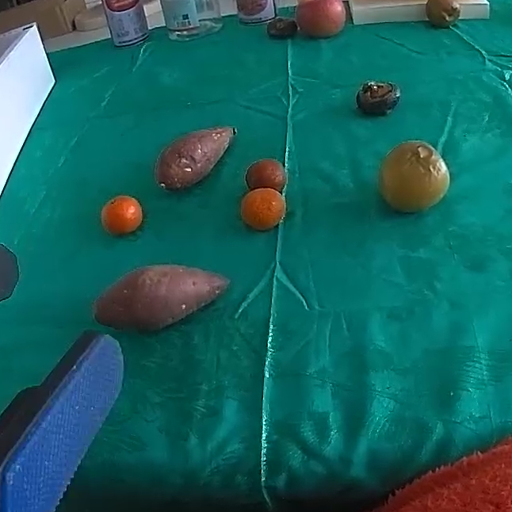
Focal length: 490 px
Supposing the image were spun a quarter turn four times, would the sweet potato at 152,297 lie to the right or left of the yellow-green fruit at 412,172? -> left
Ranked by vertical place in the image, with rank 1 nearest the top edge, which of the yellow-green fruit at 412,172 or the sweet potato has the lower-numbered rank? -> the yellow-green fruit
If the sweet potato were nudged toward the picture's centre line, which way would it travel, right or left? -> right
